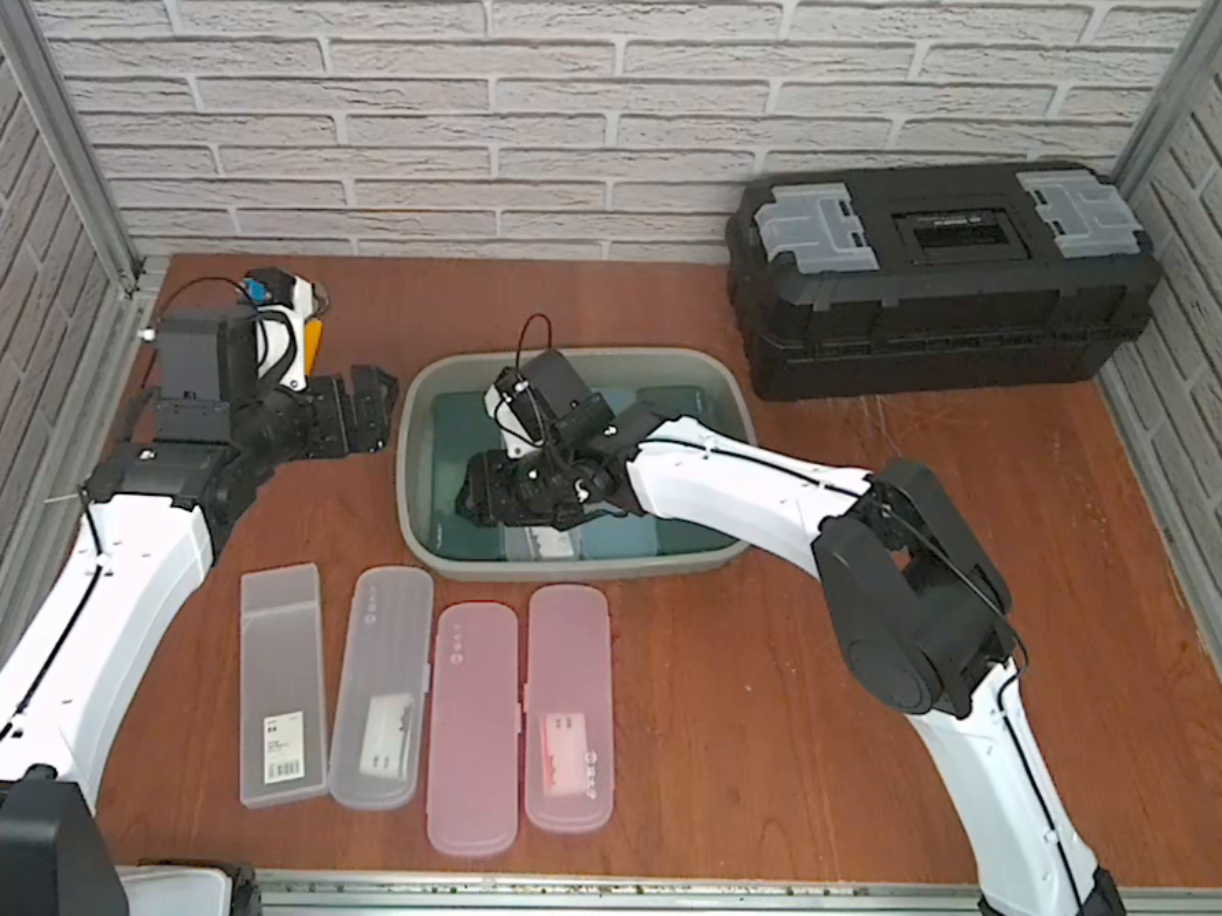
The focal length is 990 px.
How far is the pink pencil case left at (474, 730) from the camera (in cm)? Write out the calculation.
Edge pixels: (474, 600), (474, 859)
True size ≈ 22.0 cm
Size in pixels = 859 - 600 = 259 px
Depth = focal length × true size / size in pixels = 990 × 22.0 / 259 = 84.1 cm
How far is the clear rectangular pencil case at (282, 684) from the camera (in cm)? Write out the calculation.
Edge pixels: (282, 567), (282, 802)
True size ≈ 21.0 cm
Size in pixels = 802 - 567 = 235 px
Depth = focal length × true size / size in pixels = 990 × 21.0 / 235 = 88.5 cm
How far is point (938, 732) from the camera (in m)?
0.600
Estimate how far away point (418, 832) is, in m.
0.819
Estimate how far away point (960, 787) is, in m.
0.631
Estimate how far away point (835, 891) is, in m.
0.823
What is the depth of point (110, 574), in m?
0.521
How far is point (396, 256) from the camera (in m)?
1.250
